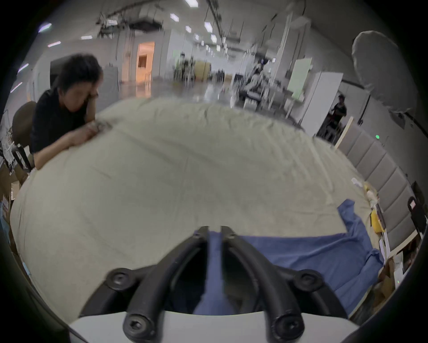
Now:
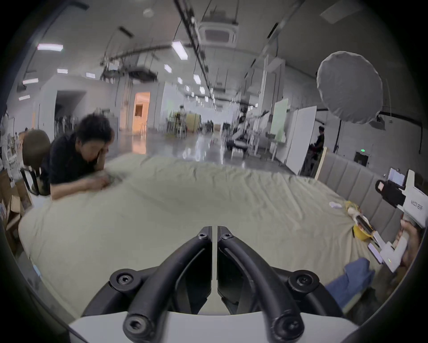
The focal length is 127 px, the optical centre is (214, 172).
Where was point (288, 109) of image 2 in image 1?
[310, 69]
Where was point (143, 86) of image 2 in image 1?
[147, 36]
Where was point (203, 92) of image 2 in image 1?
[215, 41]
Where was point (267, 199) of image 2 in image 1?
[295, 157]
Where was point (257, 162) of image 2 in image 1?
[271, 116]
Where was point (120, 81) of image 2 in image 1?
[120, 35]
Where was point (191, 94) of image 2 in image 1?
[200, 43]
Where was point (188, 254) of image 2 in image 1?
on the gripper
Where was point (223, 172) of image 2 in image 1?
[241, 117]
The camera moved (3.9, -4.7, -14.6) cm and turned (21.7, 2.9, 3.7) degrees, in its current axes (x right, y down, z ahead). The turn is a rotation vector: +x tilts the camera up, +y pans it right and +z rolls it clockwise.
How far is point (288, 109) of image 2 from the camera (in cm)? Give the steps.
Same point in image 1: (310, 69)
Lens distortion: too large to triangulate
Depth ≈ 340.1 cm
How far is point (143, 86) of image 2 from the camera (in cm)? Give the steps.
Same point in image 1: (147, 36)
Lens distortion: too large to triangulate
Depth ≈ 545.0 cm
